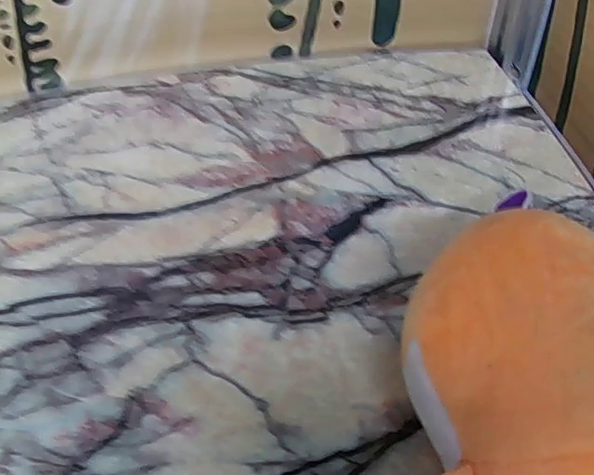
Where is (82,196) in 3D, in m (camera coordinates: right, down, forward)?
(-0.129, -0.025, 0.363)

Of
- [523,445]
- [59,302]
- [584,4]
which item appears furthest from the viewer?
[584,4]

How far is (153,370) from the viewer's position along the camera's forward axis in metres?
0.288

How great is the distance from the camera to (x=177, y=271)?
1.080 ft

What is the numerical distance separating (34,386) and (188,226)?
125 mm

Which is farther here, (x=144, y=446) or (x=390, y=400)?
(x=390, y=400)

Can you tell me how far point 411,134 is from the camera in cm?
41.6

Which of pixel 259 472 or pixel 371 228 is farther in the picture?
pixel 371 228

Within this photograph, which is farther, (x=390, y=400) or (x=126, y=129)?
(x=126, y=129)

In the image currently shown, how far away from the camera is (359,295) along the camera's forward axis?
12.73 inches

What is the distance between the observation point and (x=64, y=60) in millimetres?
455

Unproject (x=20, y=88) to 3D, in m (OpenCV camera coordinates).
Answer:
(-0.219, -0.123, 0.459)

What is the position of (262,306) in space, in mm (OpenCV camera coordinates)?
(-18, 35, 316)

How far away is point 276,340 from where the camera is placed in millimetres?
303

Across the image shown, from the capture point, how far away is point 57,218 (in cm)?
35.1

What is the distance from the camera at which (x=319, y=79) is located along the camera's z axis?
17.92 inches

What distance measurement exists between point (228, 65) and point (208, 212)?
0.161 m

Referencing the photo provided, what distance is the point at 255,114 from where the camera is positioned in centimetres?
42.2

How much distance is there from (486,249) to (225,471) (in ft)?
0.468

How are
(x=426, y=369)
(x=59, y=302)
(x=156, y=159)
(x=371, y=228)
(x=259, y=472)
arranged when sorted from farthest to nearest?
(x=156, y=159) → (x=371, y=228) → (x=59, y=302) → (x=259, y=472) → (x=426, y=369)

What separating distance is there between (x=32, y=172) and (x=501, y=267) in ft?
0.961

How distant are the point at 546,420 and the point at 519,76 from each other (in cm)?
39.9

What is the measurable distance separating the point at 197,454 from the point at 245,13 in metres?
0.339
